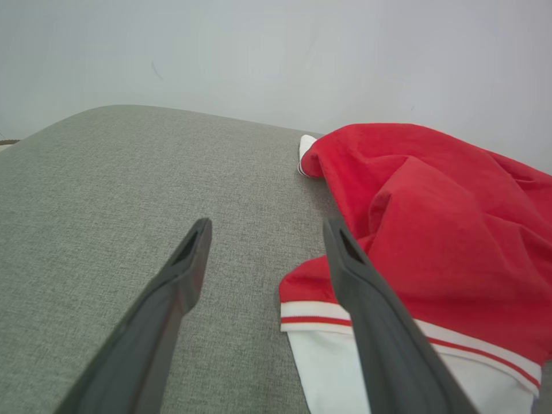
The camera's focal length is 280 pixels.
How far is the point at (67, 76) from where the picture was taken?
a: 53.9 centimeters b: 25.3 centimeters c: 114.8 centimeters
a

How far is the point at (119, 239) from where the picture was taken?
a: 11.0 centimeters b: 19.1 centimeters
b

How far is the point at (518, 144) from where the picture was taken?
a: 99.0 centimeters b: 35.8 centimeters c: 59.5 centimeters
c

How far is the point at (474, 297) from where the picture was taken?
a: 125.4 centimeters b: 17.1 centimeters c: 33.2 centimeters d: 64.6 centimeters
b

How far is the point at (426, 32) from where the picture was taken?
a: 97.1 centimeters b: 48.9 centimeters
b

